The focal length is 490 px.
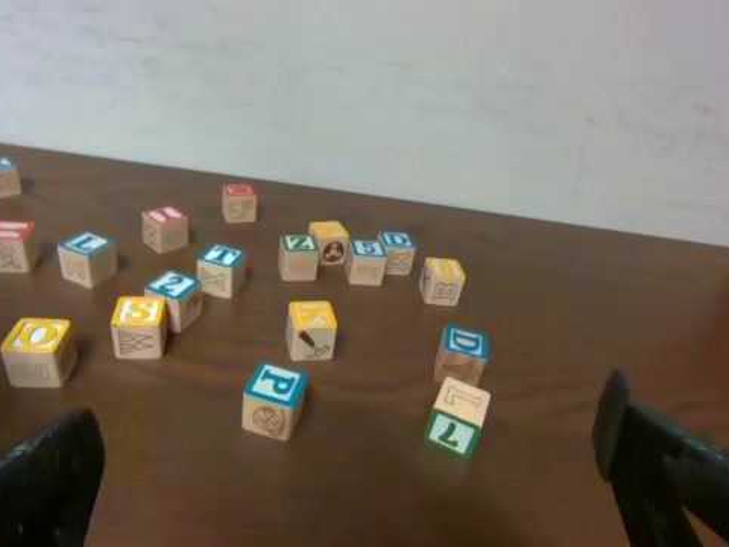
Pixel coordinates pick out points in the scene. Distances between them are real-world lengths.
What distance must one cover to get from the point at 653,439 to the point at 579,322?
40.3 cm

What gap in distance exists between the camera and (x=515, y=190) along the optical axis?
2.038ft

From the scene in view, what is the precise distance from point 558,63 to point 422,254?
26.2 cm

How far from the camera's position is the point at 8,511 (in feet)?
0.214

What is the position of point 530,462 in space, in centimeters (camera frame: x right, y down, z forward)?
(10.3, 11.7, 30.8)

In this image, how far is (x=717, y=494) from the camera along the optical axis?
65 millimetres

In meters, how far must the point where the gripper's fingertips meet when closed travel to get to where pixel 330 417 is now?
0.223

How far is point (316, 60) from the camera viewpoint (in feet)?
1.751

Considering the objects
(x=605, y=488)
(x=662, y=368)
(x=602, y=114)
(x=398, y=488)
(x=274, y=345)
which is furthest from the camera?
(x=602, y=114)

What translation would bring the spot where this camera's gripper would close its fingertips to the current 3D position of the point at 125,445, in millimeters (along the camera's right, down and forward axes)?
(-129, 61, 172)

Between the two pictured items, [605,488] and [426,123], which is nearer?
[605,488]

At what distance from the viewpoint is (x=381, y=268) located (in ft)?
1.424

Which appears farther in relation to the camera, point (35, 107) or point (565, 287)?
point (35, 107)

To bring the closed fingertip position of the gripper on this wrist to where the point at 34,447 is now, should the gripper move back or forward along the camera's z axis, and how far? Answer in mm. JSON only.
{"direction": "back", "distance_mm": 20}

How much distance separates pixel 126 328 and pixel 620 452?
0.293m

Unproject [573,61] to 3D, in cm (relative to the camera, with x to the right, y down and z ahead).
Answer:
(22.8, -23.2, 54.3)

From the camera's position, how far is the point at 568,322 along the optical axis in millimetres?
449

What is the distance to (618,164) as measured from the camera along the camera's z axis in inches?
23.90

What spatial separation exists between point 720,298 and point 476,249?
0.876ft

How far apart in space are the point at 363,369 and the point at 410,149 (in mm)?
326

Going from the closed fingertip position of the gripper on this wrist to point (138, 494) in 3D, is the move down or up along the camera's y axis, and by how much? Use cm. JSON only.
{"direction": "down", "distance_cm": 7.8}

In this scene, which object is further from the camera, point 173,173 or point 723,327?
point 173,173

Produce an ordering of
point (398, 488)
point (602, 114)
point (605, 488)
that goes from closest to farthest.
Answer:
point (398, 488), point (605, 488), point (602, 114)

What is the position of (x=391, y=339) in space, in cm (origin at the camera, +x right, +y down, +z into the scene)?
(2.0, 5.1, 38.6)

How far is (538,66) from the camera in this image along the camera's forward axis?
0.543 meters

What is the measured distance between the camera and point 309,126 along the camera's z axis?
57.3 cm

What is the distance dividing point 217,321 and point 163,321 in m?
0.050
